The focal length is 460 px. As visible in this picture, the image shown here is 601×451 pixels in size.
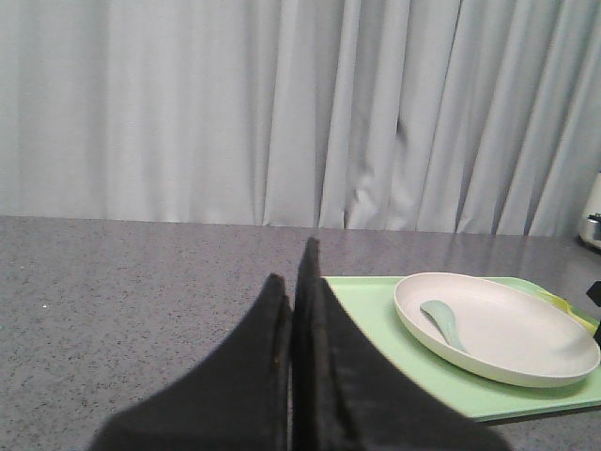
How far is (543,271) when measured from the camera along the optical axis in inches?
32.59

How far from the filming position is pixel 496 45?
0.88m

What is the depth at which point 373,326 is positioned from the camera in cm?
53.7

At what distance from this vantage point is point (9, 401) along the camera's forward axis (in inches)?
13.85

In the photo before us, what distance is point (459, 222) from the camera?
3.277ft

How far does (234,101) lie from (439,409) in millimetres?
740

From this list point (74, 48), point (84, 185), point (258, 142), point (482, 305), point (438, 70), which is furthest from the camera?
point (438, 70)

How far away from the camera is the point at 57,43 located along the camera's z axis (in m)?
0.67

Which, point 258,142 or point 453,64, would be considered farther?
point 453,64

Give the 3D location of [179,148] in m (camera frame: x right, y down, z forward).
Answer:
(-0.201, -0.092, 0.762)

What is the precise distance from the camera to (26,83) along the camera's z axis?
0.67 m

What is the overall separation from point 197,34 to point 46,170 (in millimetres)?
311

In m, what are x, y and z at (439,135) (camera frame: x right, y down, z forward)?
(0.269, -0.134, 0.902)

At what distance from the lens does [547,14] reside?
88.3 cm

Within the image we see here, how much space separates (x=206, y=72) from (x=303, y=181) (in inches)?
9.93

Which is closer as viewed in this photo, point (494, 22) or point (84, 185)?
point (84, 185)

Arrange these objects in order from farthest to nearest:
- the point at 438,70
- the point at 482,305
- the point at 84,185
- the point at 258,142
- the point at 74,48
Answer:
the point at 438,70
the point at 258,142
the point at 84,185
the point at 74,48
the point at 482,305

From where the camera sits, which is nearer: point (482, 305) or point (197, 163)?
point (482, 305)

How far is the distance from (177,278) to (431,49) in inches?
23.85

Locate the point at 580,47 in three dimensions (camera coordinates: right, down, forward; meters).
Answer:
(0.555, -0.312, 0.921)

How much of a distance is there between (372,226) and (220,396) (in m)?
0.87

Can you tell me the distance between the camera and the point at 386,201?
36.01 inches

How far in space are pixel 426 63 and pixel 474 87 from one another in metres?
0.12
